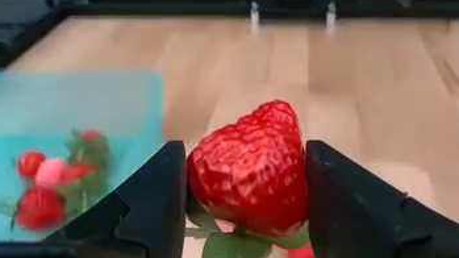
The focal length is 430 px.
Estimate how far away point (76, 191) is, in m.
0.32
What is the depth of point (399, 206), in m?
0.07
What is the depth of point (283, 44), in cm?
55.6
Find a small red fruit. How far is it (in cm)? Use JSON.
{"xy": [29, 162], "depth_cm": 35.7}
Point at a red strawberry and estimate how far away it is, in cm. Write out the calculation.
Position in the image: (246, 166)
Edge pixels: (241, 118), (252, 231)
Span in pixels = √((252 − 241)² + (231 − 118)²) = 114 px
Real span ≈ 2.6 cm
Depth = focal length × real span ÷ span in pixels = 430 × 2.6 ÷ 114 = 9.8 cm
